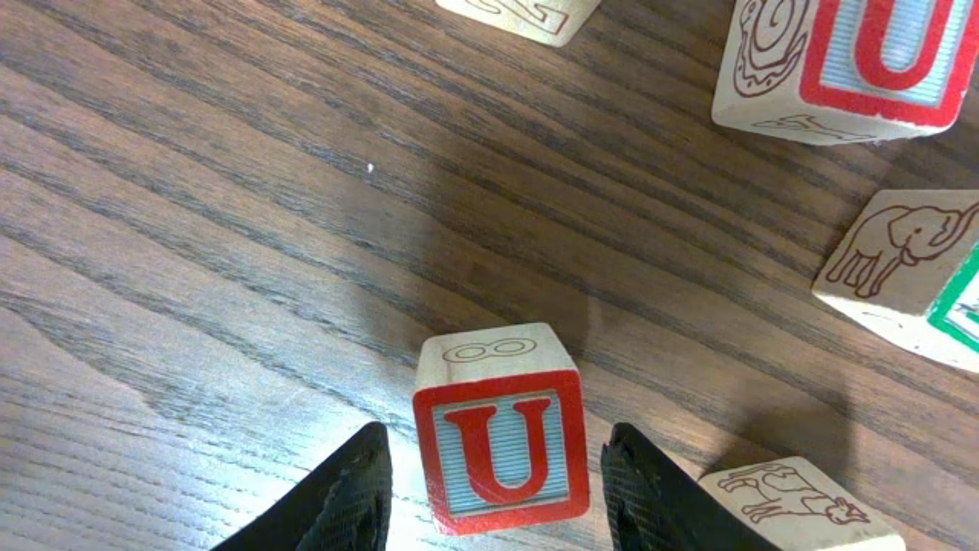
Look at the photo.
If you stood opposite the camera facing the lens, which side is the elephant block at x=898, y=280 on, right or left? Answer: Left.
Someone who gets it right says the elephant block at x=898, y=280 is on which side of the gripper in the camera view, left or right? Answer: Right.
